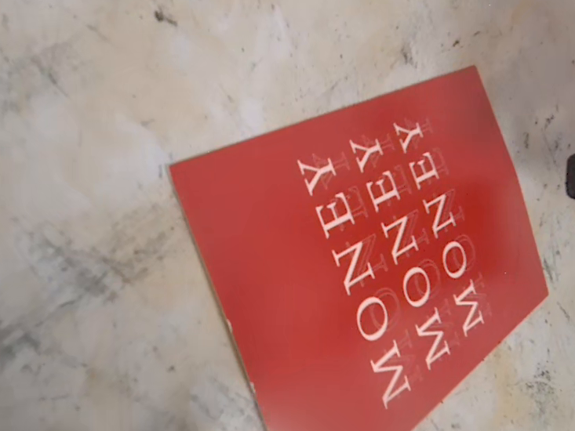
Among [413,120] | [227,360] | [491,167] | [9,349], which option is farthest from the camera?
[491,167]

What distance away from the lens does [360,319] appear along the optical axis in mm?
153

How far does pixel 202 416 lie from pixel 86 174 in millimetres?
57

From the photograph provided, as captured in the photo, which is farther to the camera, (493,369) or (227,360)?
(493,369)

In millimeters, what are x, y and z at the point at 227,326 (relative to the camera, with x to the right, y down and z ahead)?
(-15, 25, 127)

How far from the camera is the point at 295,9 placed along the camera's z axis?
0.159m

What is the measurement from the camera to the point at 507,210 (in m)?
0.209

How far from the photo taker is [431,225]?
17.9 centimetres

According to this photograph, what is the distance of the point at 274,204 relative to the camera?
14.2cm

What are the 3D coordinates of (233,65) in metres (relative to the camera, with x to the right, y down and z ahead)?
(-0.015, -0.037, 0.143)

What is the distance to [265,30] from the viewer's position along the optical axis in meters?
0.151

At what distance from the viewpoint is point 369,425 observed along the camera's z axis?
0.486 ft

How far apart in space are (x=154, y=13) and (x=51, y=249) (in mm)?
60

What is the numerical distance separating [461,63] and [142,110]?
135 mm

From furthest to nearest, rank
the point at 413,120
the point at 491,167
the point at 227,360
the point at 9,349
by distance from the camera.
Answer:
the point at 491,167 → the point at 413,120 → the point at 227,360 → the point at 9,349

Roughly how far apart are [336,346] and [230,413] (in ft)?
0.119

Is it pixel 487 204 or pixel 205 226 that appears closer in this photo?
pixel 205 226

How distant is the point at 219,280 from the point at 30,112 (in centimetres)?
5.3

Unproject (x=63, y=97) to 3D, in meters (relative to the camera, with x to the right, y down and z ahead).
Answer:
(-0.048, -0.024, 0.114)

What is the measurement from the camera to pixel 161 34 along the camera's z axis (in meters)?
0.131

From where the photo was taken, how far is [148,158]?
0.123 meters

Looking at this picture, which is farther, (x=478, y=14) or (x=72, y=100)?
(x=478, y=14)

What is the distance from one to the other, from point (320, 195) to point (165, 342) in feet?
0.197
